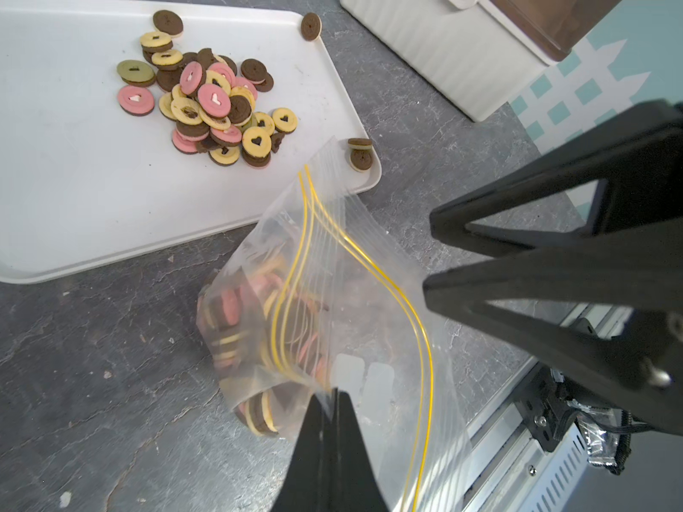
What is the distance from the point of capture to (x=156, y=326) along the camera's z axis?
0.767 ft

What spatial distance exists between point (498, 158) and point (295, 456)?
0.555 meters

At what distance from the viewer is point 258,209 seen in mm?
299

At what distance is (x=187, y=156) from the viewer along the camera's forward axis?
283mm

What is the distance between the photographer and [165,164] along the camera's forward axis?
273mm

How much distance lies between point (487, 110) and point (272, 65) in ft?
1.145

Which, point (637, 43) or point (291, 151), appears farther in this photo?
point (637, 43)

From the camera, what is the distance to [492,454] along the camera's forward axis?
325 mm

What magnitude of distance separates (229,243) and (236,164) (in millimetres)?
85

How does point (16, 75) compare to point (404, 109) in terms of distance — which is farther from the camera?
point (404, 109)

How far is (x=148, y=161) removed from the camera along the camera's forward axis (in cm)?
26.7

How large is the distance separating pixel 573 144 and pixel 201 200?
280 millimetres

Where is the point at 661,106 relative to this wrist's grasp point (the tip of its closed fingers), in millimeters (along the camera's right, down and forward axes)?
(109, -94, 1)

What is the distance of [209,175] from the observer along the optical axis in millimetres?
287

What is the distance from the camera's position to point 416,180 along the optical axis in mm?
411

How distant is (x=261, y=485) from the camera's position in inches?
9.17

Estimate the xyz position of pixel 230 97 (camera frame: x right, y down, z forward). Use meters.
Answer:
(-0.118, -0.157, 0.294)

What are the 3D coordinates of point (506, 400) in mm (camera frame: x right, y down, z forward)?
(196, 160, 357)

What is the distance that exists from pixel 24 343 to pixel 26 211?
98 mm

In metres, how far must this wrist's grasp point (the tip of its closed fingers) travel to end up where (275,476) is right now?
0.195

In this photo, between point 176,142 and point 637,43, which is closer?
point 176,142

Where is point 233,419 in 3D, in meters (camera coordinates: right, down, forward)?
(-0.091, 0.127, 0.238)

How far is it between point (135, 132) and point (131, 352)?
0.195 metres

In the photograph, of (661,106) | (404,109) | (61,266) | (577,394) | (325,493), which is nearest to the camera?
(325,493)

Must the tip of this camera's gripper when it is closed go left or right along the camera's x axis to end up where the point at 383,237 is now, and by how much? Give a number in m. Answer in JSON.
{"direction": "right", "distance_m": 0.056}

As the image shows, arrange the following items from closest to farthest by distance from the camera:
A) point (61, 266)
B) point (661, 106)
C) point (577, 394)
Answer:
1. point (661, 106)
2. point (61, 266)
3. point (577, 394)

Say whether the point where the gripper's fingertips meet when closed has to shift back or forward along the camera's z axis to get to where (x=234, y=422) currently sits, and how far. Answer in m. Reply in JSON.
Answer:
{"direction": "forward", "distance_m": 0.141}
